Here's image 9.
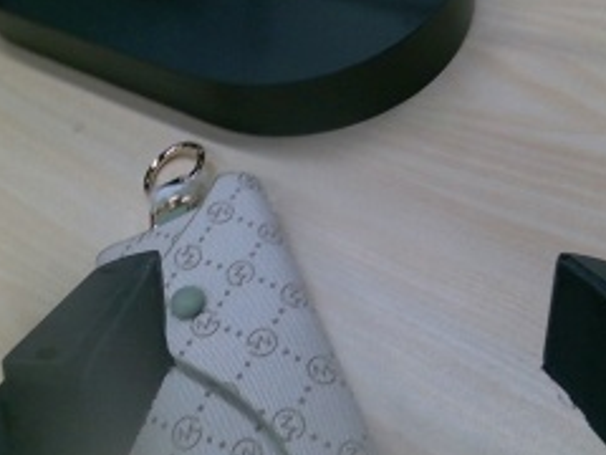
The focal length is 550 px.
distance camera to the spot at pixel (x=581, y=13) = 22.7 cm
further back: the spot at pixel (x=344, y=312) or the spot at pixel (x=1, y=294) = the spot at pixel (x=1, y=294)
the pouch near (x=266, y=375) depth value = 14.5 cm
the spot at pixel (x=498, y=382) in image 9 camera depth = 15.8 cm
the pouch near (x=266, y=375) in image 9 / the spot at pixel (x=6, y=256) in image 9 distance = 13.9 cm
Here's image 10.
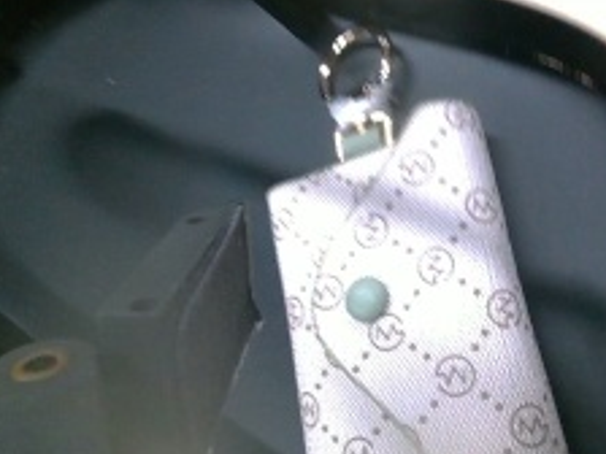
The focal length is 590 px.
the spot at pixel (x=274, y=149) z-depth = 19.2 cm
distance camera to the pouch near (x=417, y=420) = 12.5 cm
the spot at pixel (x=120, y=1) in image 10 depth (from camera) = 24.5 cm
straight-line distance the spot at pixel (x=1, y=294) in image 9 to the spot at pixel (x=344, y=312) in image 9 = 13.6 cm
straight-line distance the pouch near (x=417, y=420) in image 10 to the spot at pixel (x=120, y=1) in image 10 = 20.4 cm
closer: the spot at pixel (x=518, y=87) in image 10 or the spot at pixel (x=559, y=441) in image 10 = the spot at pixel (x=559, y=441) in image 10
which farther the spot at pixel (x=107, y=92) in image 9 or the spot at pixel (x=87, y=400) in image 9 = the spot at pixel (x=107, y=92) in image 9
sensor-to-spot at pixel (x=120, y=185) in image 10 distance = 22.4 cm
